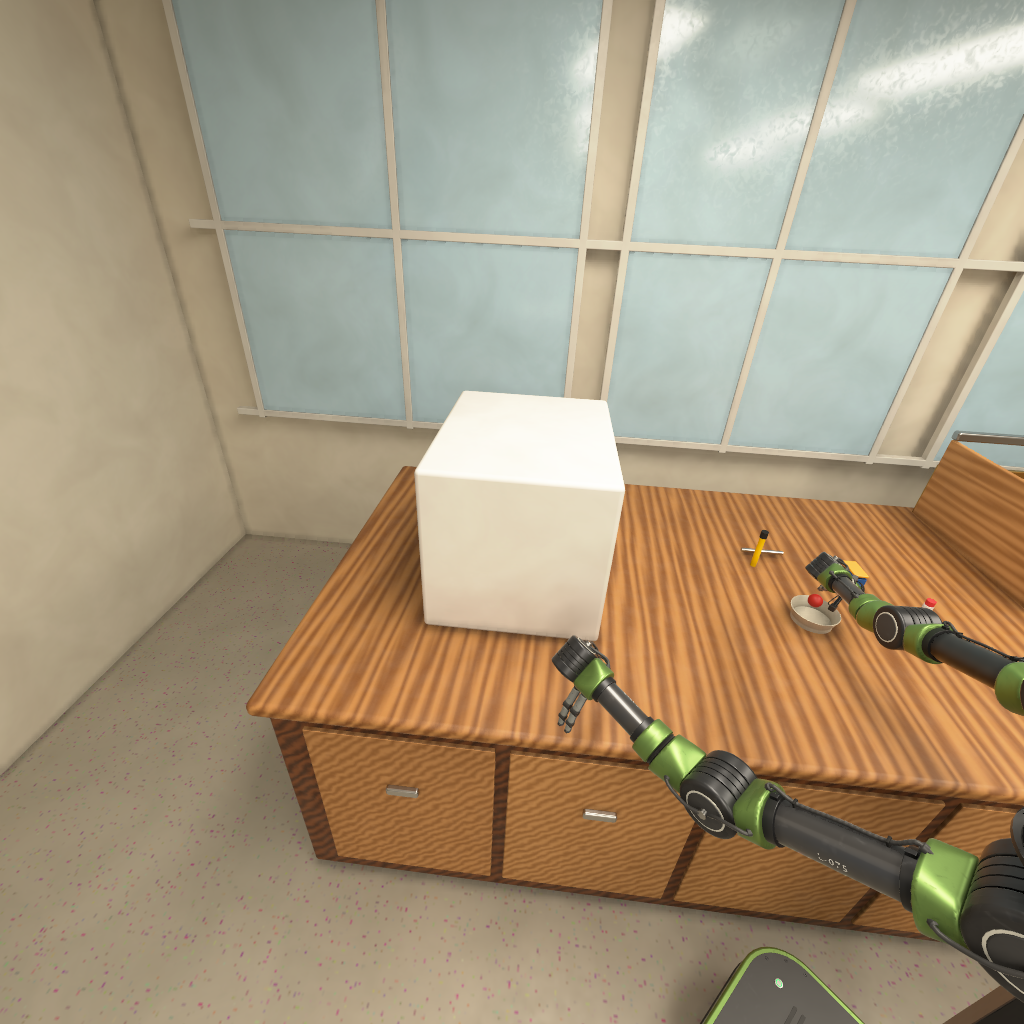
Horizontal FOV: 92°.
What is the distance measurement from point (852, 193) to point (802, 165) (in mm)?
261

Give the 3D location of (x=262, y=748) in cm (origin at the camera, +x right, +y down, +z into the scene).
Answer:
(-109.9, 104.1, 216.9)

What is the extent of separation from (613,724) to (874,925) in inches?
50.64

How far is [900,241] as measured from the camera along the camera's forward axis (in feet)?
7.240

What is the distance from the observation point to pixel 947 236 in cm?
218.1

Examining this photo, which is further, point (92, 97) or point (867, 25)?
point (92, 97)

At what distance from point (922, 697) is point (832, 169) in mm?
2117

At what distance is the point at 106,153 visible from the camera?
2.247m

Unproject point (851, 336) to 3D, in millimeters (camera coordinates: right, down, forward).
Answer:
(1671, -864, 2424)

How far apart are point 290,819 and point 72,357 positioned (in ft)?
7.153

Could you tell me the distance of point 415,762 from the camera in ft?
4.613

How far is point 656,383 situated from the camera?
8.638ft

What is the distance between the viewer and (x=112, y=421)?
2397 millimetres

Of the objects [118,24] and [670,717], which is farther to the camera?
[118,24]

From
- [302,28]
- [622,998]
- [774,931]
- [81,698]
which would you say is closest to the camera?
[622,998]

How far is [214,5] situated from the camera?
6.639ft

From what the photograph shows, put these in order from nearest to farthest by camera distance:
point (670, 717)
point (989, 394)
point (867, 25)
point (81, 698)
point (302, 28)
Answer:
point (670, 717)
point (867, 25)
point (302, 28)
point (81, 698)
point (989, 394)

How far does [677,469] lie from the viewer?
9.765 feet

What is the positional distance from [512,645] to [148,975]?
1521 mm

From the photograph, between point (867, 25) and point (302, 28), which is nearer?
point (867, 25)

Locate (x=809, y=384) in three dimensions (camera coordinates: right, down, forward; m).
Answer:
(1.546, -0.663, 2.559)

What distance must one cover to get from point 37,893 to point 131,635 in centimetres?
120.6

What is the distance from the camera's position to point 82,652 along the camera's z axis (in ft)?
7.688
